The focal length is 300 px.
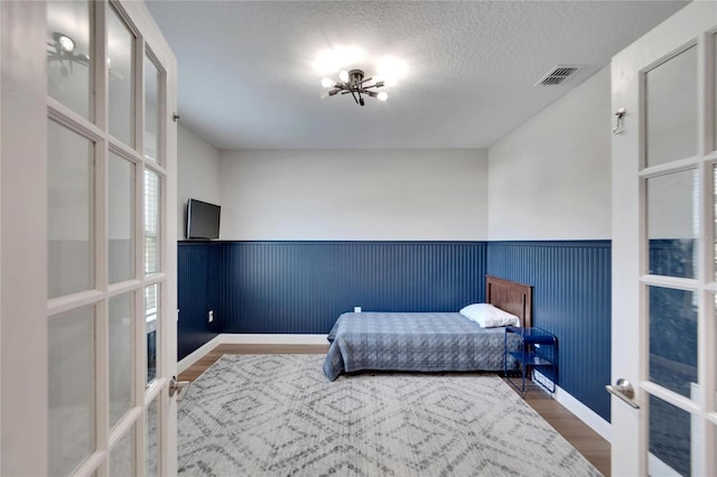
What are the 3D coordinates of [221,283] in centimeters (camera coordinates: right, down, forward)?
(-191, 63, 418)

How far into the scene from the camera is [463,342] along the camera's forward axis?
314cm

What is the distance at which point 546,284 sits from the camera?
9.39 feet

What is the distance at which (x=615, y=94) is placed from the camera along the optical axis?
3.44ft

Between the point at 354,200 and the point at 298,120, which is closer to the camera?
the point at 298,120

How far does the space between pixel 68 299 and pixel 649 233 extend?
1.51 meters

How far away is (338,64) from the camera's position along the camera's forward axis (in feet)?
7.08

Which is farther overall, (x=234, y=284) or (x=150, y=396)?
(x=234, y=284)

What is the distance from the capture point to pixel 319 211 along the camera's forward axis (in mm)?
4250

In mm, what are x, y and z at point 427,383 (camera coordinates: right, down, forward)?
(689, 1450, 2998)

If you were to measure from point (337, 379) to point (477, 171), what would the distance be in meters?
3.25

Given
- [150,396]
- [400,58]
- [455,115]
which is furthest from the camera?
[455,115]

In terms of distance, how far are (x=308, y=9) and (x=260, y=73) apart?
77 centimetres

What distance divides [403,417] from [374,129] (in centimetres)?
288

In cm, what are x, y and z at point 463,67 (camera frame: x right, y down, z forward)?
(76, -124, 218)

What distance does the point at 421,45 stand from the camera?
1.94 metres

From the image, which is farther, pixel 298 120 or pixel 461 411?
pixel 298 120

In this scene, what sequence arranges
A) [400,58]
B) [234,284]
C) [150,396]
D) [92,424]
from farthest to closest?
[234,284] → [400,58] → [150,396] → [92,424]

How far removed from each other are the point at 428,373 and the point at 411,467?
1.41m

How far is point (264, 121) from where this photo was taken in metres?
3.20

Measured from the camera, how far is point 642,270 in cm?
93

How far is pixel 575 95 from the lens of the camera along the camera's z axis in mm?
2488

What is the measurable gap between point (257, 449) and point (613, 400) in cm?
204
